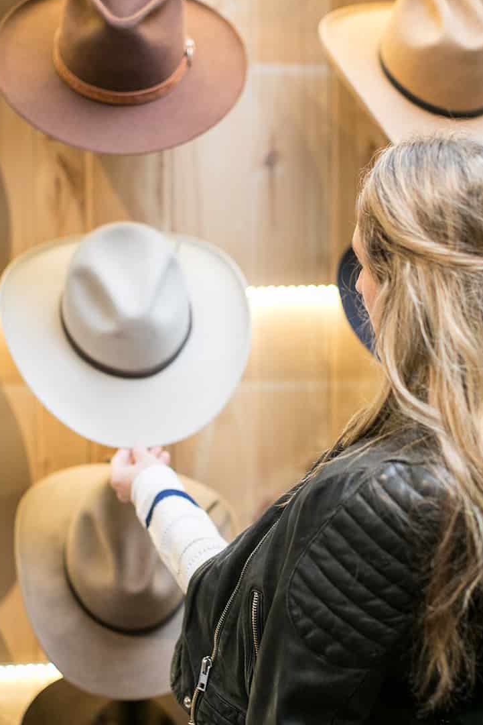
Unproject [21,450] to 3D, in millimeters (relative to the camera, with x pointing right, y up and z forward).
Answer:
(-482, -193, 1951)

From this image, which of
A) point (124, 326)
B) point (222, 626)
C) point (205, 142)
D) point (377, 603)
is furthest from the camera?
point (205, 142)

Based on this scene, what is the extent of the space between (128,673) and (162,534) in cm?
55

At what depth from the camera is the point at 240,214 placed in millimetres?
2006

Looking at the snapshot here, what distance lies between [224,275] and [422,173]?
36.8 inches

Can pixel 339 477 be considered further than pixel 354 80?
No

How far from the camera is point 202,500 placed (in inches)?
72.7

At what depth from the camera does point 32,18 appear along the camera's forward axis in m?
1.75

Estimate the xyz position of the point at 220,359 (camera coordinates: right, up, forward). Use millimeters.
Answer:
(-41, 5, 1752)

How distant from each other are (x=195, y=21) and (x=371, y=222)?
1.06m

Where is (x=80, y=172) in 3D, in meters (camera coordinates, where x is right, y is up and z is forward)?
(-0.36, 0.42, 1.96)

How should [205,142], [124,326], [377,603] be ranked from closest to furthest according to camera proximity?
[377,603] < [124,326] < [205,142]

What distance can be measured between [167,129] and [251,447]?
73 centimetres

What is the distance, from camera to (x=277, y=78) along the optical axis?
6.58 feet

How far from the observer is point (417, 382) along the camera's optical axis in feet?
2.95

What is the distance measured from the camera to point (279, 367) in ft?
6.63

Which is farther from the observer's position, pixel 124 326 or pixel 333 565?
pixel 124 326

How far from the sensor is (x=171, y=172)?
199cm

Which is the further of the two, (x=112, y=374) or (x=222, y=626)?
(x=112, y=374)

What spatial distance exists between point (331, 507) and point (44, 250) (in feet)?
3.67

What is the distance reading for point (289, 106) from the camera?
2.01 m

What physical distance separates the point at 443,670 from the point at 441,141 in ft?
1.77

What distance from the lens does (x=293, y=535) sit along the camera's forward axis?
0.89m
